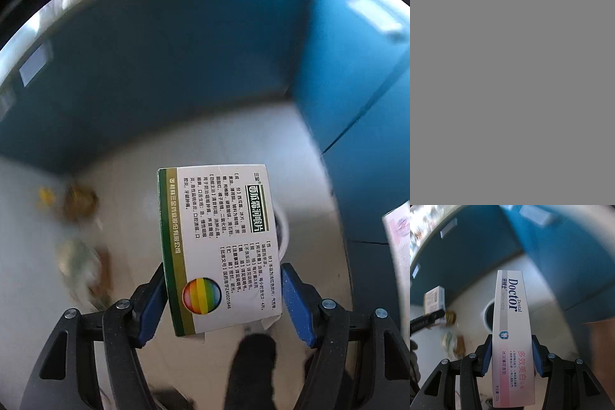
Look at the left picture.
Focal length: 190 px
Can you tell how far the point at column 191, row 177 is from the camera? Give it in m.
0.10
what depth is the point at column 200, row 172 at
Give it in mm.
98
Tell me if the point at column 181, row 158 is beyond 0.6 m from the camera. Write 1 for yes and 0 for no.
1
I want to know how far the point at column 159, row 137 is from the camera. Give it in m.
0.88
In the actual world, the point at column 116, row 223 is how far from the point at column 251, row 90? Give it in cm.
85
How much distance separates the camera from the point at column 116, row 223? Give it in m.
0.87
